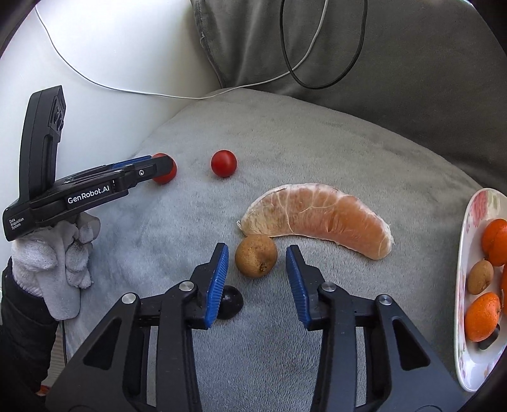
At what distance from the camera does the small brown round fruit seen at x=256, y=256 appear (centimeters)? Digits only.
11
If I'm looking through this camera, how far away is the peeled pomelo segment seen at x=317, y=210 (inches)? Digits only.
5
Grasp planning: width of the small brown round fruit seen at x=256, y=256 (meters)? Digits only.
0.03
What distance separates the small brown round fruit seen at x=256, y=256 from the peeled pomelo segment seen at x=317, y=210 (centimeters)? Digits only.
5
